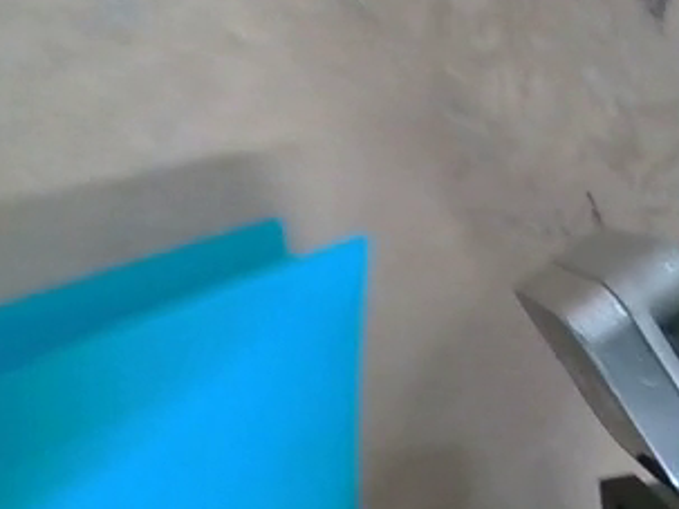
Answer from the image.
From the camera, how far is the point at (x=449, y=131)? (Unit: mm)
Its depth is about 201 mm.
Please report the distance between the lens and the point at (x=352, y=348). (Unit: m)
The depth is 0.175 m.
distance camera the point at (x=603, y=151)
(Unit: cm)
Around 25.5 cm.
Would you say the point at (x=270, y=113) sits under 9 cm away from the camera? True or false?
False.
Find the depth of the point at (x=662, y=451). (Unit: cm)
It's 14.8 cm away.
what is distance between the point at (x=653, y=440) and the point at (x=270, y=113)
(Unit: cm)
I get 8.8 cm.
